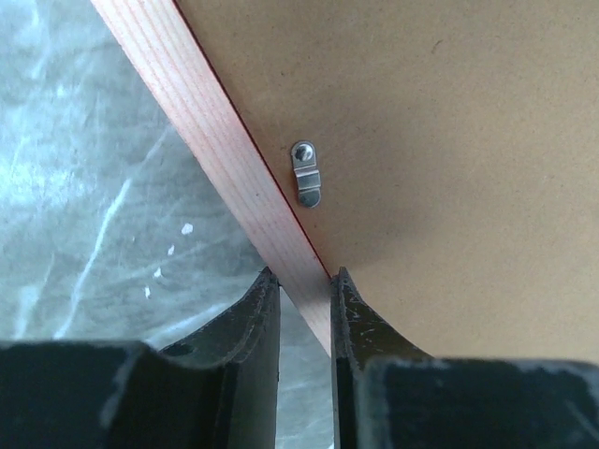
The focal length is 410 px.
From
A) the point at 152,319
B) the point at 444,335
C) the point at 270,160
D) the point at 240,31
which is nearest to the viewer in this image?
the point at 240,31

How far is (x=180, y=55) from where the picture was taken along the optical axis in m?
0.106

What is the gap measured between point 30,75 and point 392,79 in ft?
0.330

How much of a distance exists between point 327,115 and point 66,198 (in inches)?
3.30

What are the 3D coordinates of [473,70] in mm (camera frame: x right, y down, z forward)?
(57, -50, 128)

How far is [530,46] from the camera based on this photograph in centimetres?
12.8

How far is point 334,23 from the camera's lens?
11.4 cm

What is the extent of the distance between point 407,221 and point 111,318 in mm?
117

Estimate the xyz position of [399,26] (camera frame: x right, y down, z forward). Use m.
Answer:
(0.029, -0.058, 0.117)

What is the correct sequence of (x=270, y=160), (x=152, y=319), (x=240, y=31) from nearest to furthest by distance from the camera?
(x=240, y=31)
(x=270, y=160)
(x=152, y=319)

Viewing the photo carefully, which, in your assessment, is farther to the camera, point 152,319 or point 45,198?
point 152,319

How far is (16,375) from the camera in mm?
35

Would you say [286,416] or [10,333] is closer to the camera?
[10,333]

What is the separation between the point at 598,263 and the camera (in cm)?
20.2

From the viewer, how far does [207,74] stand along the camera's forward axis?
0.110m

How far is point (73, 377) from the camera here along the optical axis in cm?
3.4

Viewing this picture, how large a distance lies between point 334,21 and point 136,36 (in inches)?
2.07

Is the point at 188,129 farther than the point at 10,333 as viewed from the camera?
No

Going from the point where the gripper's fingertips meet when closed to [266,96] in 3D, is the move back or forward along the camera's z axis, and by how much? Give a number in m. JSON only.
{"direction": "back", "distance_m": 0.028}

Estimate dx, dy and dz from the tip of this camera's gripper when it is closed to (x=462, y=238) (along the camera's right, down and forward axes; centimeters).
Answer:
(6.6, -1.3, 1.8)

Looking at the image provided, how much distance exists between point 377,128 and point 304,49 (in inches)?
1.38

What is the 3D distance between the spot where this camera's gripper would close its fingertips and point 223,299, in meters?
0.038

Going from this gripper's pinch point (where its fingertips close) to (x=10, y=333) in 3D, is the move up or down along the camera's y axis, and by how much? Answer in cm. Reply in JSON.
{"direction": "down", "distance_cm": 1.9}

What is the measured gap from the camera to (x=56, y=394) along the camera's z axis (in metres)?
0.033

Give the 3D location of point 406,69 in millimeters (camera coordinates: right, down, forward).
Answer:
(34, -48, 124)

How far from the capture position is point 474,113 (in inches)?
5.39

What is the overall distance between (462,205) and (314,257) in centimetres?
6.4
